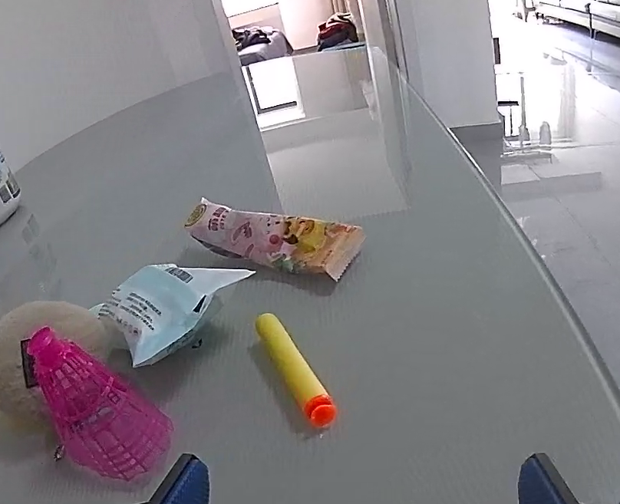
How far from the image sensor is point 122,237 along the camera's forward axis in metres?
0.41

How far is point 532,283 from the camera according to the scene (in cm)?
22.8

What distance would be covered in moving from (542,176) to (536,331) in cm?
186.1

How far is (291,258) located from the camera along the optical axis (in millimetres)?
278

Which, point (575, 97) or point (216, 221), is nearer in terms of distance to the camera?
point (216, 221)

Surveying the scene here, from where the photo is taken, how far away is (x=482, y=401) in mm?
176

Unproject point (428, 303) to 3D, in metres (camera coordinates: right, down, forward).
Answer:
(0.060, 0.025, 0.234)

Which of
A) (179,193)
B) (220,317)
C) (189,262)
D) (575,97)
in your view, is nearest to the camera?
(220,317)

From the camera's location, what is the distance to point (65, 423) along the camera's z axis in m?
0.17

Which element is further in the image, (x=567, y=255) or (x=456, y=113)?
(x=456, y=113)

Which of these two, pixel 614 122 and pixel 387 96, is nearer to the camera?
pixel 387 96

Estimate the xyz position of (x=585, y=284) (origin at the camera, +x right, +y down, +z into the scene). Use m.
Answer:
(0.809, 0.068, 1.229)

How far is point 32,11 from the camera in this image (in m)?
1.18

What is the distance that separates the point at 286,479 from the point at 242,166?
34.7 cm

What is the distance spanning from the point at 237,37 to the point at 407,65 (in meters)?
2.42

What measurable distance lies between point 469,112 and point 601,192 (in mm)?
812

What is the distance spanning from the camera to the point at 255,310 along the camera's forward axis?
0.864 feet

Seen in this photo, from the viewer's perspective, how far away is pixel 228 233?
292mm

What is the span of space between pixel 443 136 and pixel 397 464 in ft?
1.08

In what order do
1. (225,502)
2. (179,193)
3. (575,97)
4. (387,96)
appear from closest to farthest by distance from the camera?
(225,502) → (179,193) → (387,96) → (575,97)

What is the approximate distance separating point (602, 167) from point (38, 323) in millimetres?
2171

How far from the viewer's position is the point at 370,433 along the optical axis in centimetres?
17.8

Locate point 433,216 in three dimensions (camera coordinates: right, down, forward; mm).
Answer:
(80, -25, 302)
